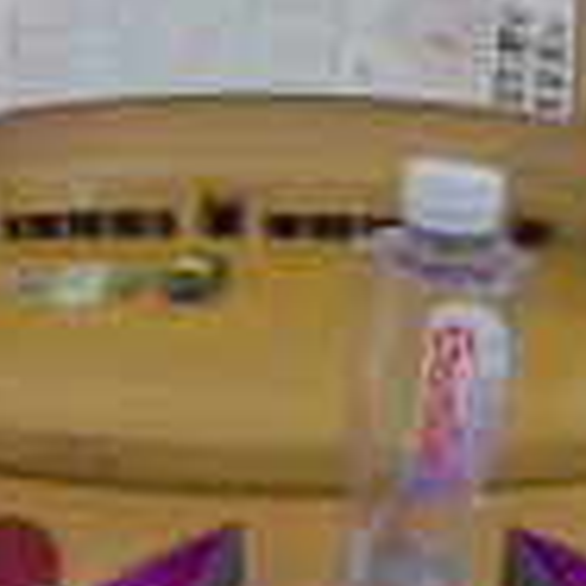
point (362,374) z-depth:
19 centimeters
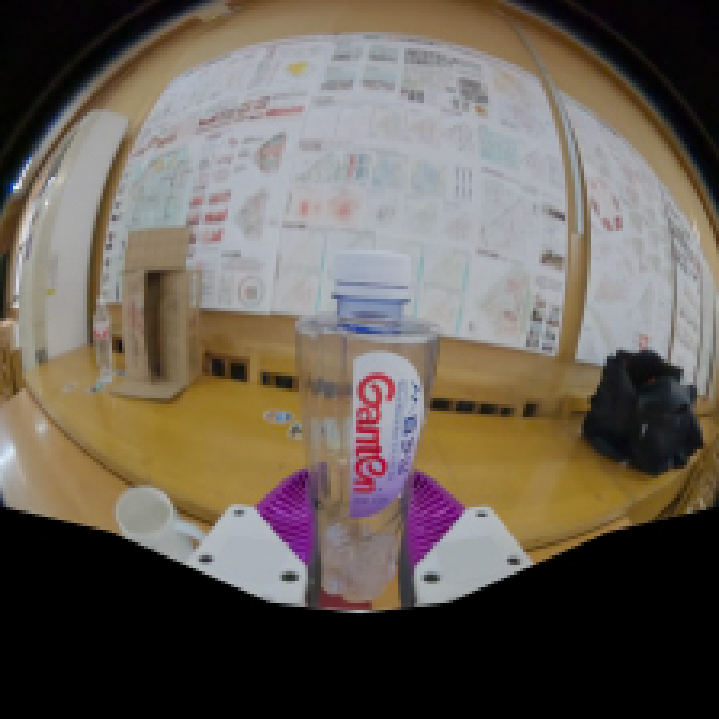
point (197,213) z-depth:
66 centimeters
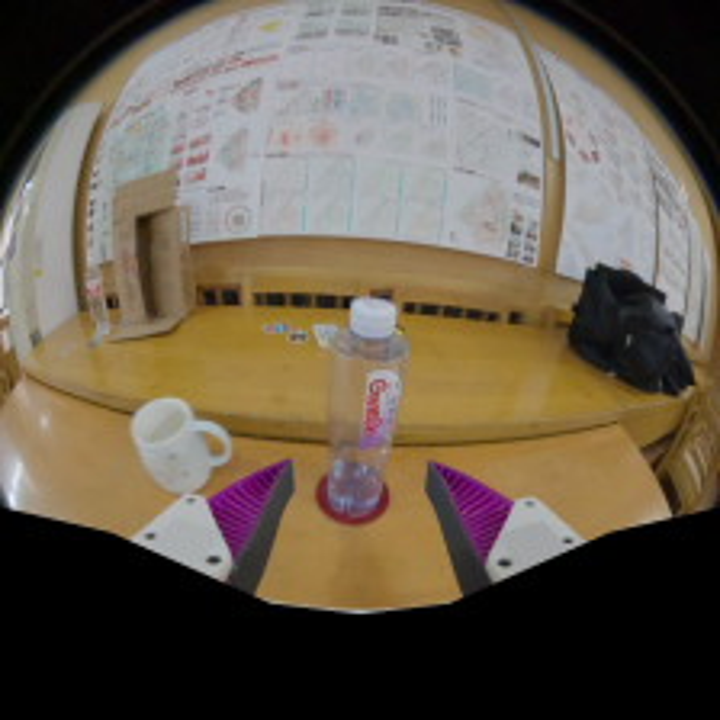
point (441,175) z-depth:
61 centimeters
